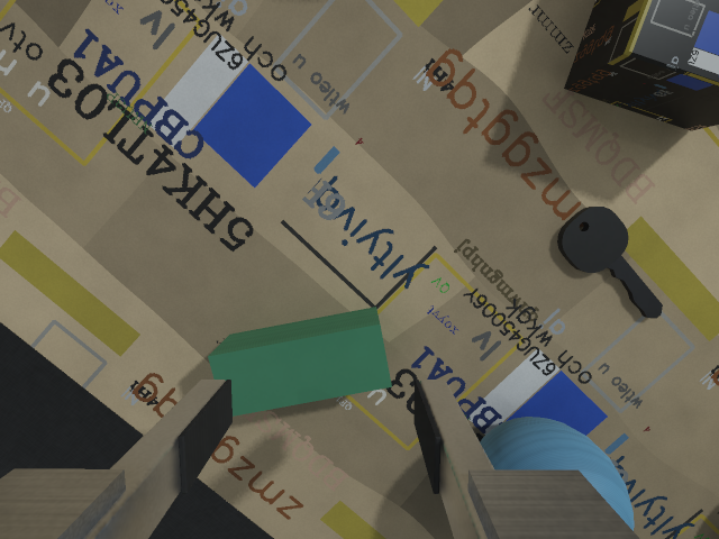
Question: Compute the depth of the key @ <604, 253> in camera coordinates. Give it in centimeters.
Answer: 15.5

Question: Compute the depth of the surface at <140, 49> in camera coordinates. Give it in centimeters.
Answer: 14.3

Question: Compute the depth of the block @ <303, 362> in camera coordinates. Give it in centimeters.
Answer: 13.9

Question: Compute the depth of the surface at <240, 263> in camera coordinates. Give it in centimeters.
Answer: 15.7

